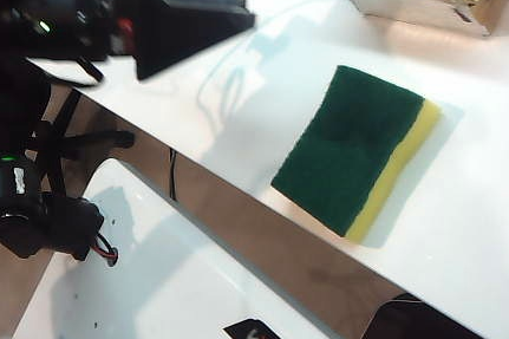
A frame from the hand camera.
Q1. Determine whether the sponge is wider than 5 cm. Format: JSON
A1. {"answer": true}

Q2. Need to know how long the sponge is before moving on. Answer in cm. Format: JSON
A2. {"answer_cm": 10.0}

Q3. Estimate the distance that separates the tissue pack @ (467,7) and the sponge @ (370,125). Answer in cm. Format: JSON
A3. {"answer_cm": 8.9}

